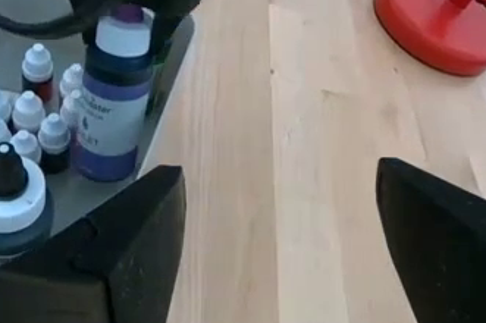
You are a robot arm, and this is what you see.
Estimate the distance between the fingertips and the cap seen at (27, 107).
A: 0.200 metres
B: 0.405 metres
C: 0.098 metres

A

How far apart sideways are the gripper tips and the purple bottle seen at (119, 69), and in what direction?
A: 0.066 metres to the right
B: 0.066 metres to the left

B

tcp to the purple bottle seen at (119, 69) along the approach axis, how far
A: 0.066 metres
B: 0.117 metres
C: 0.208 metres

B

